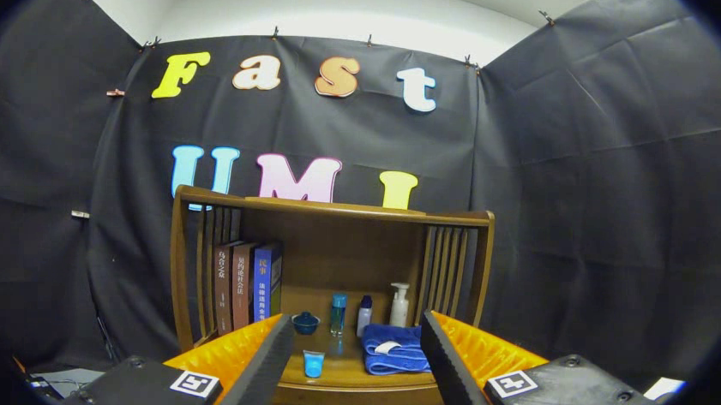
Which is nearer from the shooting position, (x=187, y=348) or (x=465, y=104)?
(x=187, y=348)

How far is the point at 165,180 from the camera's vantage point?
1.017 metres

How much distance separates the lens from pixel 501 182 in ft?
3.675

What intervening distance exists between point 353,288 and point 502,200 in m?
0.770

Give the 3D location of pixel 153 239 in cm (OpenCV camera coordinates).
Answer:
(-90.7, 18.3, 97.5)

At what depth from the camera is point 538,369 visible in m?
0.063

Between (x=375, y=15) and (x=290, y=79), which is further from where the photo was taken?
(x=375, y=15)

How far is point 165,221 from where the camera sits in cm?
99.8

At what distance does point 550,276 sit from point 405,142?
2.821 ft

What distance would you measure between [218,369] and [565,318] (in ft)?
3.086

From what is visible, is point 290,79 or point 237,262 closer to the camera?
point 237,262

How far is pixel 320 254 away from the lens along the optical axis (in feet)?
2.469

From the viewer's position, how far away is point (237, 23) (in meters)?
1.252

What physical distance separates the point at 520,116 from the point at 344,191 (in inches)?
33.72

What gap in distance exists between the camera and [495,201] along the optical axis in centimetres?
113.2

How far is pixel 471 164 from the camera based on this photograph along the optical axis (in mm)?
1228

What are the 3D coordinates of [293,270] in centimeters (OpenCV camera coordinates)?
(-18.5, 21.4, 74.1)

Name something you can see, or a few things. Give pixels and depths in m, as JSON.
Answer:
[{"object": "cabinet", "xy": [332, 398], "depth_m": 0.392}, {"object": "small blue cup", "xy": [314, 363], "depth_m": 0.461}, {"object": "dark blue bowl", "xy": [305, 323], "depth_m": 0.633}, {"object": "folded blue towel", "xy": [405, 349], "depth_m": 0.486}]
